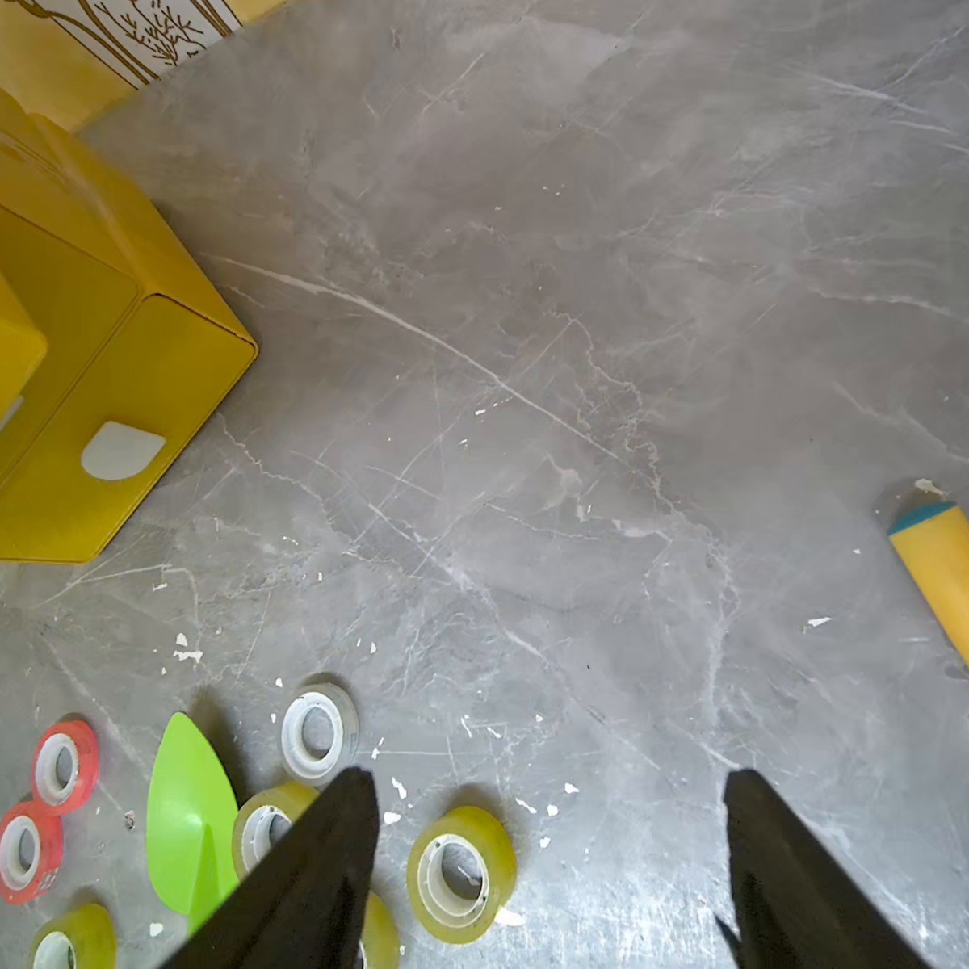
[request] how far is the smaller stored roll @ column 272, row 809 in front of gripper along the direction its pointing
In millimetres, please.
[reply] 121 mm.
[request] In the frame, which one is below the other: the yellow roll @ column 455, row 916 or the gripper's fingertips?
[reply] The yellow roll @ column 455, row 916.
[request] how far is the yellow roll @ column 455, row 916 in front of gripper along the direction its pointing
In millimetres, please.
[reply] 75 mm.
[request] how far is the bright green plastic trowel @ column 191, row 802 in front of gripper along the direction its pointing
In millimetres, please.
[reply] 139 mm.
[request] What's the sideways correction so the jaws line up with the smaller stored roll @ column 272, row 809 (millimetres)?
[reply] Left 141 mm.
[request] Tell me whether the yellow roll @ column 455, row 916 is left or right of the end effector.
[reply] Left.
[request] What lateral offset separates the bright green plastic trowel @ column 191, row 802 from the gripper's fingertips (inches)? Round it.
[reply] Left 8 in.
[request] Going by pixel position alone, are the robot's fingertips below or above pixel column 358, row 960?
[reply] Above.
